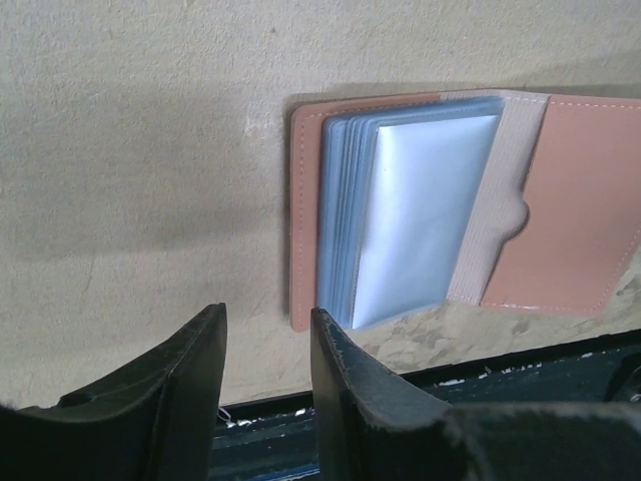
The surface at (519, 70) — depth? A rough figure will do.
About 7in
Of the surface at (508, 168) and the surface at (40, 419), is the latter farther from the camera?
No
What's the range from the camera to the surface at (182, 176)? A rough figure will do.
About 6in
Could you estimate how far the surface at (173, 235) is from the camera? A rough figure will do.
About 6in
